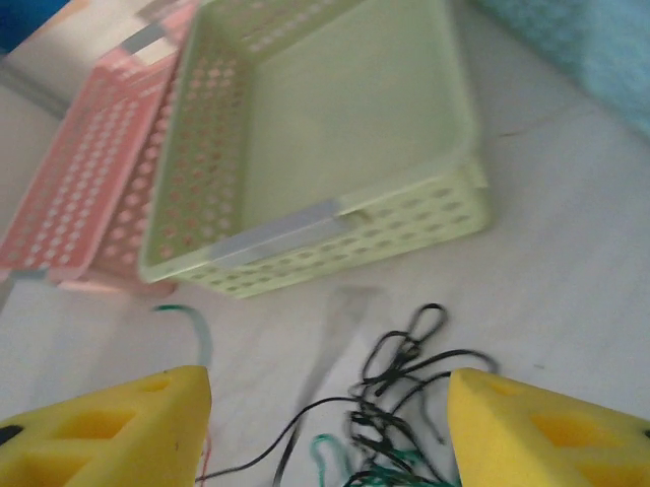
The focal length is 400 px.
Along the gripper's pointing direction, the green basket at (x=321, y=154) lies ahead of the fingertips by 0.25 metres.
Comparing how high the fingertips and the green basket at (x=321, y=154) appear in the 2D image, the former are lower.
